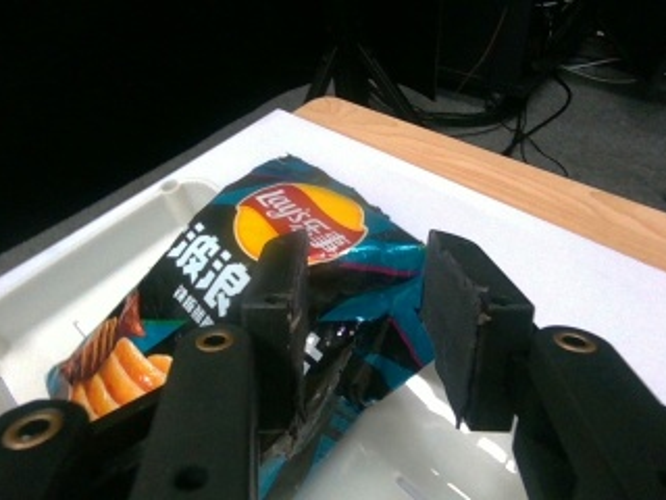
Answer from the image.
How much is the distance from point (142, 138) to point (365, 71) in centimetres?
68.6
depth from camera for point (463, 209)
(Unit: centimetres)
35.1
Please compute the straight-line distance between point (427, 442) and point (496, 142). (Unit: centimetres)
133.8
